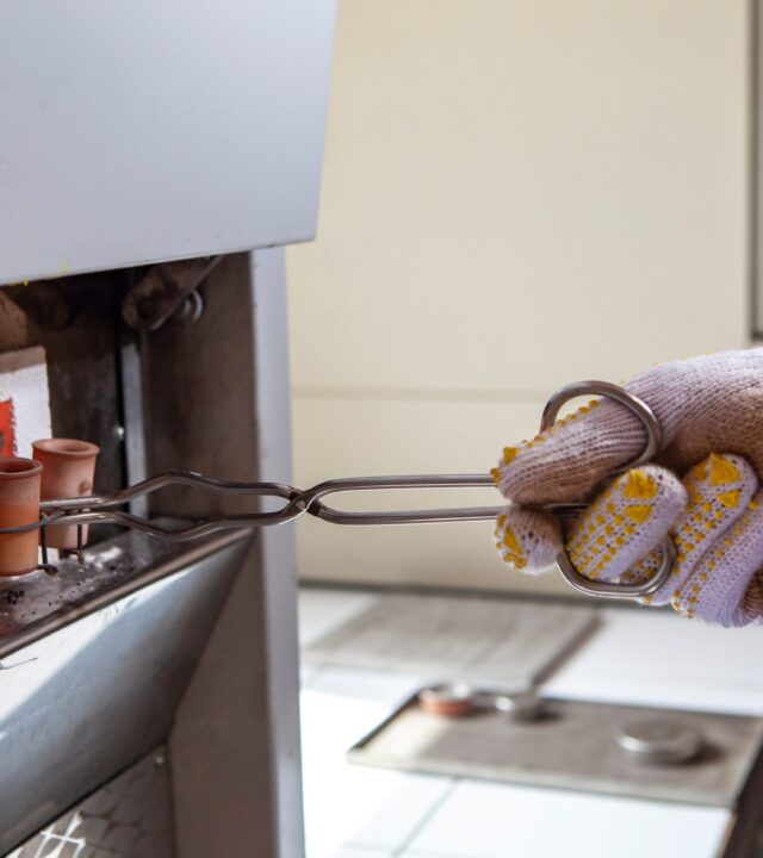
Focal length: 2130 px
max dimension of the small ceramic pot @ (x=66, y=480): 4 centimetres
